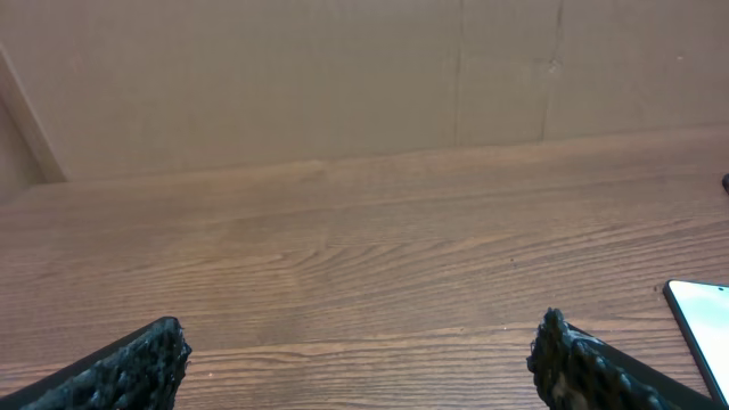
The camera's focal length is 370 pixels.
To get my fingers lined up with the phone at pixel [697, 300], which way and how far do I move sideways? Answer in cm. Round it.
For the phone at pixel [697, 300]: 26 cm to the right.
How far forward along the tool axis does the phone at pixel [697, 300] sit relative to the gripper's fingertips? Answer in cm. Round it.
Around 16 cm to go.
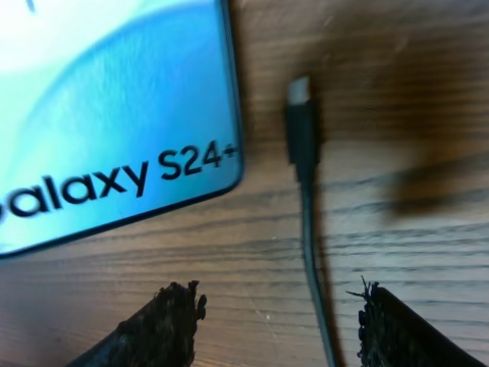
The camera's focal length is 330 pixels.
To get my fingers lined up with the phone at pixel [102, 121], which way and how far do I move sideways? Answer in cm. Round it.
For the phone at pixel [102, 121]: 5 cm to the left.
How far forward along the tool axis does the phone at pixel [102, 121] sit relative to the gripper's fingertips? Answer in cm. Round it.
Around 1 cm to go.
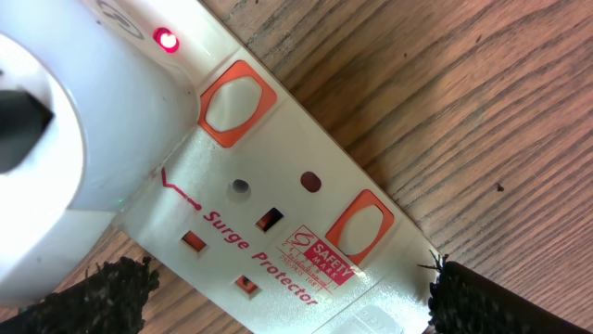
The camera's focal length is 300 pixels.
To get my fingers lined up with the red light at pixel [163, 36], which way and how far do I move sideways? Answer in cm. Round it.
For the red light at pixel [163, 36]: 3 cm to the left.
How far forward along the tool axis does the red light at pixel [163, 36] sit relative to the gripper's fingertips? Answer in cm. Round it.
Around 1 cm to go.
